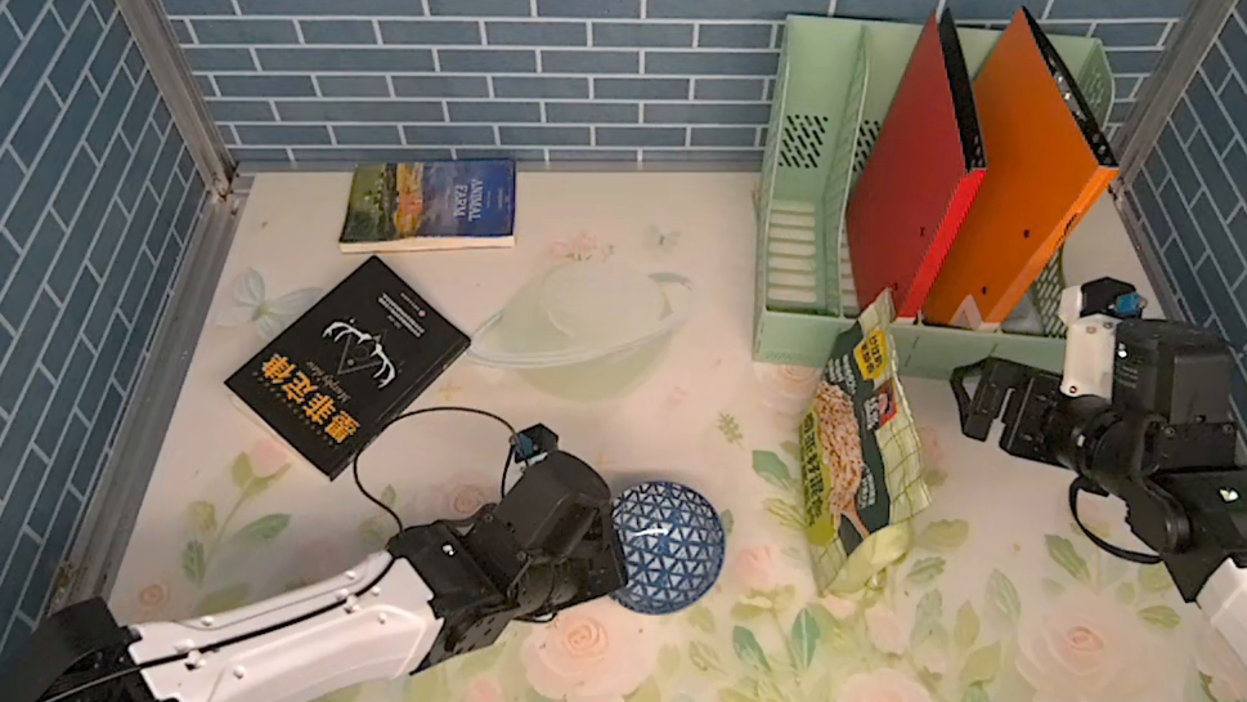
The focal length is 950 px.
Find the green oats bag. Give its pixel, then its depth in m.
(864, 491), 0.810 m
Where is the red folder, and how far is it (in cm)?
(923, 202), 83.9 cm
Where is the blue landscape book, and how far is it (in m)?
(394, 205), 1.179 m
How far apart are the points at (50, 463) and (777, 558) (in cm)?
70.6
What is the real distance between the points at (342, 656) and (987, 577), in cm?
62.5
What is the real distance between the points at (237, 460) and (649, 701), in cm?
47.8
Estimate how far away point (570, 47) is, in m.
1.123
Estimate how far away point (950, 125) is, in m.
0.840
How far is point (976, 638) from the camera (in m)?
0.858
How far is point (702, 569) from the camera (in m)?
0.836
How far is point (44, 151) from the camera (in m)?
0.903
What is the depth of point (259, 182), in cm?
121.7
